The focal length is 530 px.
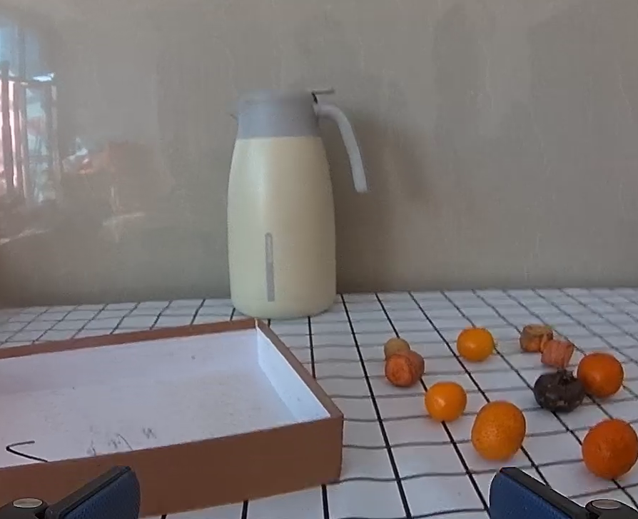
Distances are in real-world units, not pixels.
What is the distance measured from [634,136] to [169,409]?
2.570 feet

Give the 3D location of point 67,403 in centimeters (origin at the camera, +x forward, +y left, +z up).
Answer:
(40.3, 21.3, -11.5)

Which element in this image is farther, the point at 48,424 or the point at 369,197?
the point at 369,197

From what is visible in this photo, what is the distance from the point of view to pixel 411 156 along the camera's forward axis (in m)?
0.740

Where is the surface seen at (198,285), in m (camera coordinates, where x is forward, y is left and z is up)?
(0.760, 0.173, -0.035)

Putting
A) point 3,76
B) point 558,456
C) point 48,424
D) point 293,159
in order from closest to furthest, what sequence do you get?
point 558,456 < point 48,424 < point 293,159 < point 3,76

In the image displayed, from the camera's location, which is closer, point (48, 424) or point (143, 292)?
point (48, 424)

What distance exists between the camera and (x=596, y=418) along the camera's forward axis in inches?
14.46

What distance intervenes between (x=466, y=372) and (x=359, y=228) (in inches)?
12.93

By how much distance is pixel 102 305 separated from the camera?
0.705 meters

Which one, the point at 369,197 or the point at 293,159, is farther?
the point at 369,197

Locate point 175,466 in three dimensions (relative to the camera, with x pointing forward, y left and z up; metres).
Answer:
(0.267, 0.078, -0.110)

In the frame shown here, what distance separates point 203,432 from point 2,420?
17.7 cm

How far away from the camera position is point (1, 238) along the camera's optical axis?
737mm

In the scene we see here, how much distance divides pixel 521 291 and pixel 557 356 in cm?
29.0

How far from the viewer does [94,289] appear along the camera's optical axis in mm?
756

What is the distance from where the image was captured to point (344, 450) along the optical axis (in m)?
0.345

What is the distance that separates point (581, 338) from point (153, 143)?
60.9 centimetres

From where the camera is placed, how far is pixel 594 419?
14.46 inches

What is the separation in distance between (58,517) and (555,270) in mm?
805

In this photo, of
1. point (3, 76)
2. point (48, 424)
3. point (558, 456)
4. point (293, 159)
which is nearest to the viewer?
point (558, 456)

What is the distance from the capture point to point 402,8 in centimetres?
70.2

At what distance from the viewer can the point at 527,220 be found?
760mm
